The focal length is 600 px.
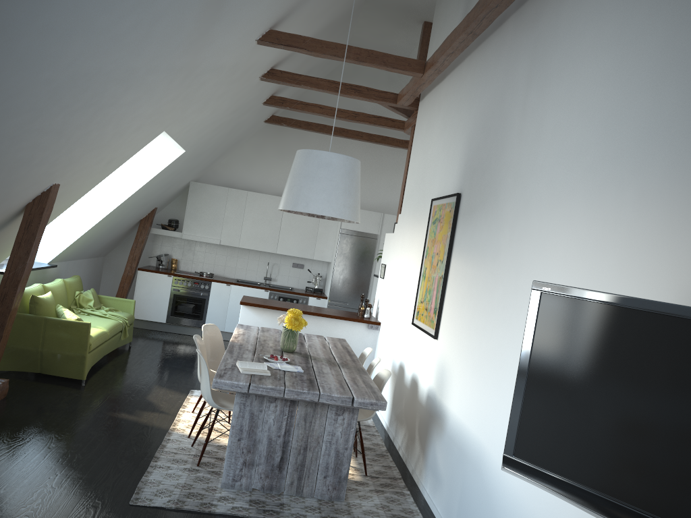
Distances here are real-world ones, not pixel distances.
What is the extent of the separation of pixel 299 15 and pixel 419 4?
1.99 m

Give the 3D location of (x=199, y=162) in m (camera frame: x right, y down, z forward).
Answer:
(-2.10, -1.39, 8.60)

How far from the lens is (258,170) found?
9.94m

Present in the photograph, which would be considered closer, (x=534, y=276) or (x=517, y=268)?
(x=534, y=276)

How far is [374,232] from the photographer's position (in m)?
9.44

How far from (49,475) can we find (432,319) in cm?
296

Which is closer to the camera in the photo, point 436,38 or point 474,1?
point 474,1

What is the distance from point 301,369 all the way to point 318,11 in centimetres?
387

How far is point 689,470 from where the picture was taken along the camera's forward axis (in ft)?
5.12

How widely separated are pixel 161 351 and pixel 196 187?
281cm

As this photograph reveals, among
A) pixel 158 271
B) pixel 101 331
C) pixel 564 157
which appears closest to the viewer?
pixel 564 157

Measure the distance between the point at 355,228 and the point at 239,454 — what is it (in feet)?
18.8

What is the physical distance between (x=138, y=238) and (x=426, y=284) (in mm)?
5525

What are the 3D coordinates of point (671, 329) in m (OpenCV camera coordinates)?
(0.89, 0.19, 1.63)

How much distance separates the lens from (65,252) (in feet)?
24.5

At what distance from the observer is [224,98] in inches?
258

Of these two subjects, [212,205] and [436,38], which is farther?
[212,205]

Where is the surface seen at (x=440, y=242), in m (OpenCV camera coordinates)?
(0.80, -0.14, 5.02)

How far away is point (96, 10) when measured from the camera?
3.15m

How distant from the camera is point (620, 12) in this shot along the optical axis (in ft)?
9.08

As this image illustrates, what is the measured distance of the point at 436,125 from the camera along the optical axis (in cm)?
599

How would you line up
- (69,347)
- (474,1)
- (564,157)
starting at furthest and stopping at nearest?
(69,347), (474,1), (564,157)

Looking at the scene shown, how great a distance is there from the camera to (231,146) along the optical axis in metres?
9.38
